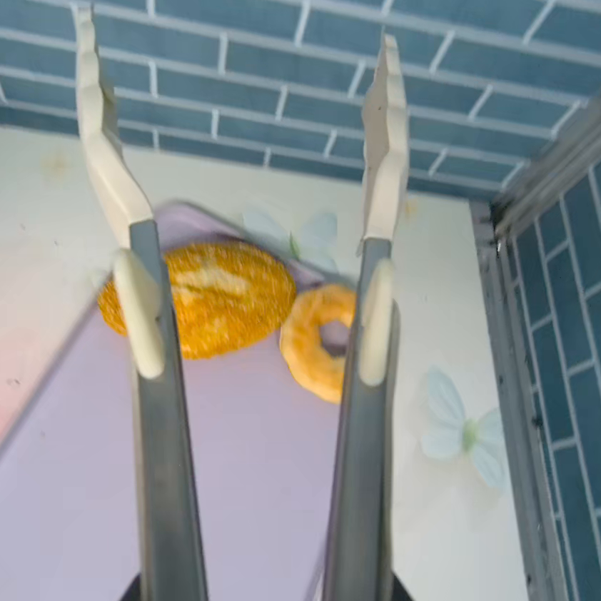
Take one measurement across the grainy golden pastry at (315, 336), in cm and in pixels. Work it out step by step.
Physical span ~ 9.2 cm
Opposite edges: (307, 389), (323, 286)
Span in the image = sqrt((323 - 307)**2 + (389 - 286)**2) = 104 px
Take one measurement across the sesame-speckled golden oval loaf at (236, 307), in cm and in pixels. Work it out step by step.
Physical span ~ 8.7 cm
Opposite edges: (225, 242), (243, 347)
Span in the image = sqrt((243 - 225)**2 + (347 - 242)**2) = 107 px
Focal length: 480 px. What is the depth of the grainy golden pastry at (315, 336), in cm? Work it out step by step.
Depth = focal length * physical span / span in the image = 480 * 9.2 / 104 = 42.5 cm
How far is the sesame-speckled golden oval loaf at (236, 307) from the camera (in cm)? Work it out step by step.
Depth = focal length * physical span / span in the image = 480 * 8.7 / 107 = 39.0 cm
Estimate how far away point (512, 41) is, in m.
0.42
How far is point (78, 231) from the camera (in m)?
0.47
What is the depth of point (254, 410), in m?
0.43
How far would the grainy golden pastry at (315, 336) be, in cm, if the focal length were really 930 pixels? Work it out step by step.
Depth = focal length * physical span / span in the image = 930 * 9.2 / 104 = 82.3 cm
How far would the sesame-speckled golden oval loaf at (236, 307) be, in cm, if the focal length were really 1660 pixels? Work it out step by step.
Depth = focal length * physical span / span in the image = 1660 * 8.7 / 107 = 135.0 cm
